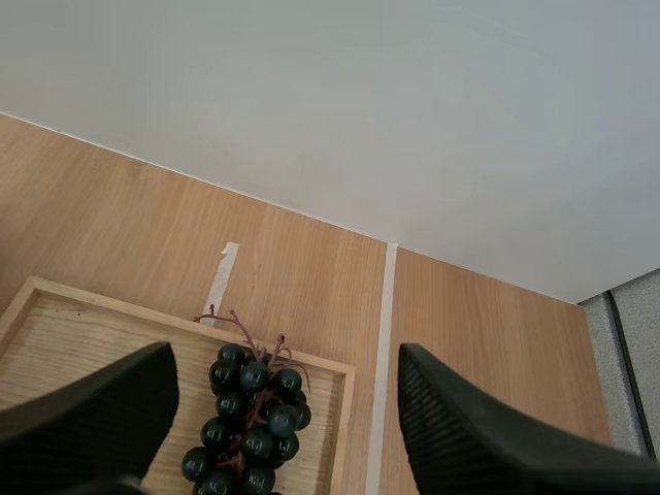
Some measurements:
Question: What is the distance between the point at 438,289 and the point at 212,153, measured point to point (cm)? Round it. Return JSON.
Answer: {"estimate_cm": 27}

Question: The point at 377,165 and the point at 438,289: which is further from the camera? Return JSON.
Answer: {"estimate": "point at 438,289"}

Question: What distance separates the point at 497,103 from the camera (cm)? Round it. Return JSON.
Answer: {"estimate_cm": 28}

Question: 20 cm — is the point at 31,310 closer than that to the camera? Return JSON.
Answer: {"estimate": false}

